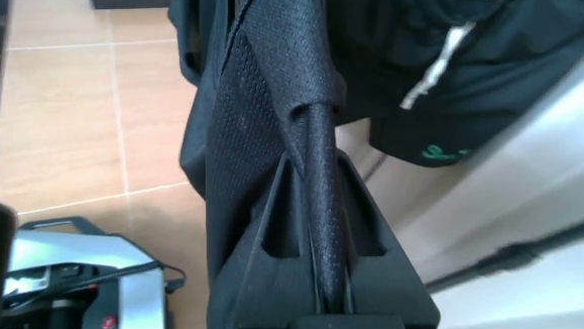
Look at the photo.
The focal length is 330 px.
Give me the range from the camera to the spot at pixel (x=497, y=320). 80.6cm
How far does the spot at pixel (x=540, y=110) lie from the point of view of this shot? 55.8cm
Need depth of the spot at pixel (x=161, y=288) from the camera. 81.4cm
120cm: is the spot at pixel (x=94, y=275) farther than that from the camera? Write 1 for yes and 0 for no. 0
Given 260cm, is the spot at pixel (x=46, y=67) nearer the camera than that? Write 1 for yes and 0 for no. 1
